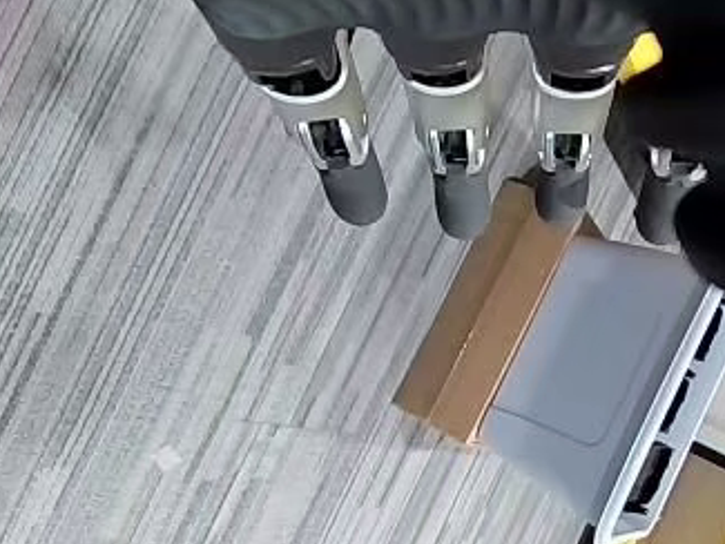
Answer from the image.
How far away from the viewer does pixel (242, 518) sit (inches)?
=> About 34.6 inches.
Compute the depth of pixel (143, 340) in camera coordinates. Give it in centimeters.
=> About 71.2 centimeters.
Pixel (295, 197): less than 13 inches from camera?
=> No.
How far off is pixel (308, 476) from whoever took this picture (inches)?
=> About 37.0 inches.
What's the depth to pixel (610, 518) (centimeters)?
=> About 82.3 centimeters.
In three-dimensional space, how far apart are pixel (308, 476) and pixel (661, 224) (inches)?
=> About 33.1 inches.
